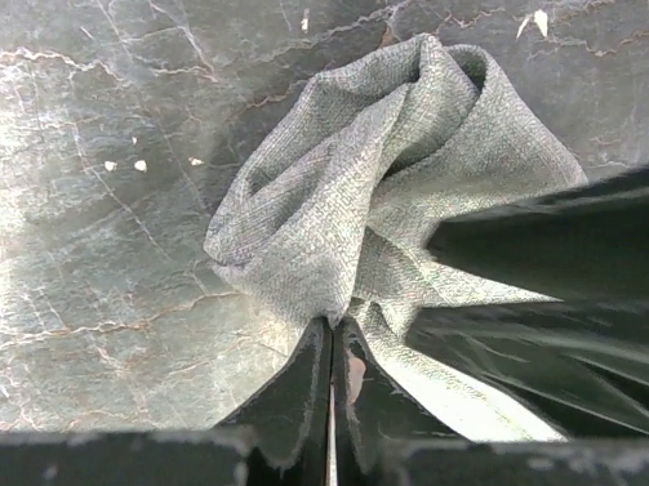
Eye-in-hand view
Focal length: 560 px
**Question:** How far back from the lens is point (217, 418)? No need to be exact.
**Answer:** About 18 cm.

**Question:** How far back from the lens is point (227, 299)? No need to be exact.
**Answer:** About 16 cm.

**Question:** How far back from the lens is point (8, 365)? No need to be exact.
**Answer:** About 15 cm.

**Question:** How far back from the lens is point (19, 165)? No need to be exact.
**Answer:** About 13 cm.

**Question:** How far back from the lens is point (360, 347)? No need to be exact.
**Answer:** About 12 cm.

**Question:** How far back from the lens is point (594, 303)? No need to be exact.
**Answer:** About 10 cm.

